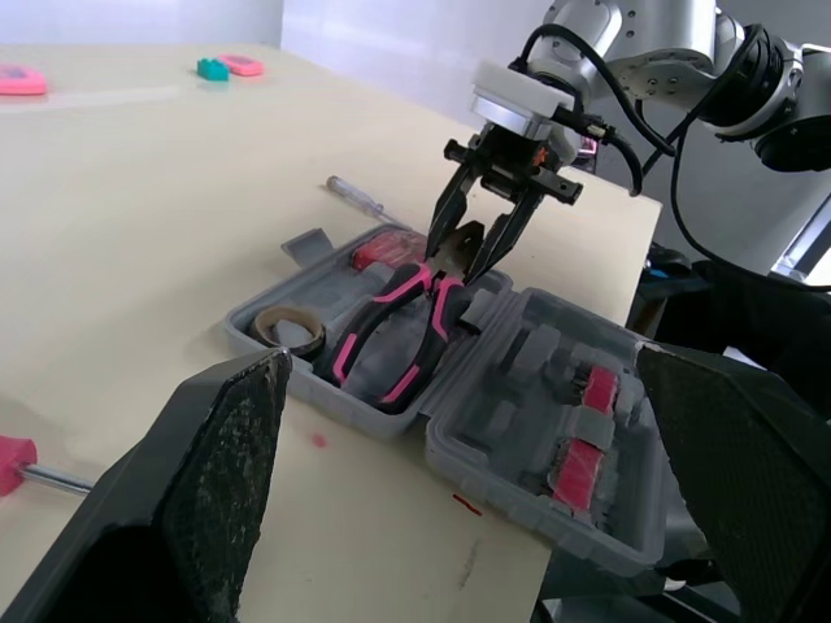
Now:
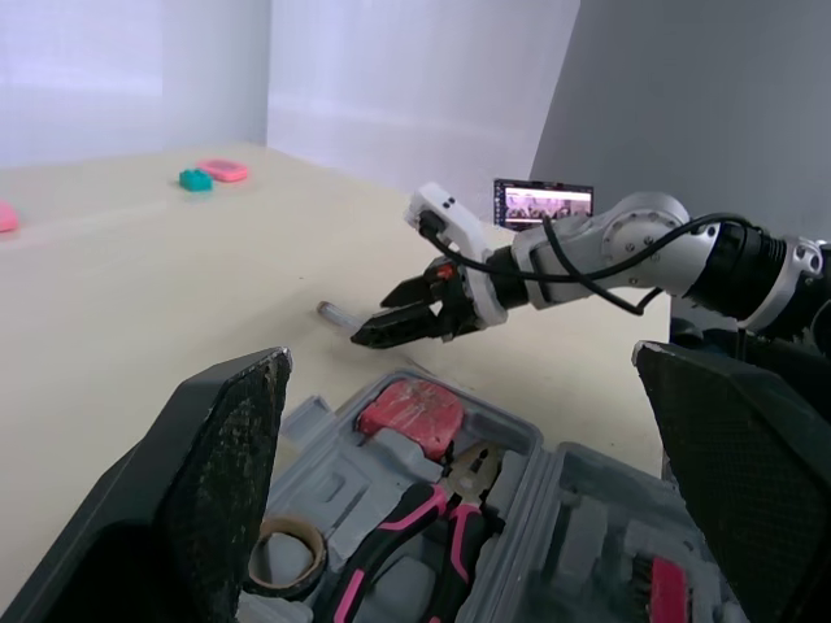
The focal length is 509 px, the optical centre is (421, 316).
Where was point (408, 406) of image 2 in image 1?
[396, 248]
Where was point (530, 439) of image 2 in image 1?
[500, 282]
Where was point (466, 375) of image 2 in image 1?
hidden
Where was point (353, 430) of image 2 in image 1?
[349, 264]
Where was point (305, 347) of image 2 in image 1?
[312, 207]
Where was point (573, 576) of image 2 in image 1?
[523, 370]
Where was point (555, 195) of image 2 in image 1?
hidden
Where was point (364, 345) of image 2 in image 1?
[365, 210]
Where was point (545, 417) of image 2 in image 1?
[521, 275]
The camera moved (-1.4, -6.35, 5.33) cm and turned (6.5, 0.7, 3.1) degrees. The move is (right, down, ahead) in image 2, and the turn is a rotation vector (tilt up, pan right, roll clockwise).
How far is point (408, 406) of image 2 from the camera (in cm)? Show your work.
In image 1: (396, 248)
Lens distortion: small
Corrected for the turn = (396, 248) rotated by (-6.5, -0.7, -3.1) degrees = (388, 308)
Disparity in y = 308 − 406 = -98 px
Pixels from centre = 308 − 316 = -8 px
Depth = (focal length × move down − pixels from centre × move ahead) / disparity = (509 × (-6.35) − (-8) × 5.33) / (-98) = (-3232.15 − (-42.64)) / (-98) = -3189.51 / (-98) = 32.5 cm
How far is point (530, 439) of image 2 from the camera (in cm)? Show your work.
In image 1: (500, 282)
Lens distortion: small
Corrected for the turn = (500, 282) rotated by (-6.5, -0.7, -3.1) degrees = (493, 336)
Disparity in y = 336 − 439 = -103 px
Pixels from centre = 336 − 316 = 20 px
Depth = (focal length × move down − pixels from centre × move ahead) / disparity = (509 × (-6.35) − 20 × 5.33) / (-103) = (-3232.15 − 106.6) / (-103) = -3338.75 / (-103) = 32.4 cm
